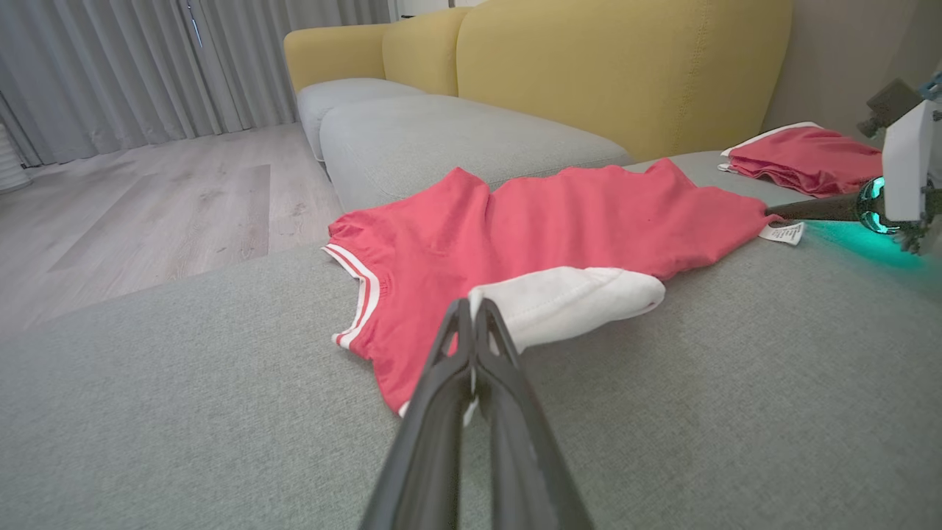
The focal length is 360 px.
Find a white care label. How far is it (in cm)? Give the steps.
Position in the image: (786, 234)
Opposite edges: (763, 237), (802, 233)
Span in pixels = sqrt((802 - 763)**2 + (237 - 233)**2) = 39 px
Real span ~ 3.6 cm
Distance from the camera = focal length * real span / span in pixels = 360 * 3.6 / 39 = 33.2 cm
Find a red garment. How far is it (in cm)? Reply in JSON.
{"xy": [459, 238], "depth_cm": 32.0}
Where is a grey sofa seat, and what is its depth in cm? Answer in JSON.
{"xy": [397, 140], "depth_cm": 78.1}
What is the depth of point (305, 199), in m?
1.52
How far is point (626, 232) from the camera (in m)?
0.31
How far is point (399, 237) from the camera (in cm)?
30.8
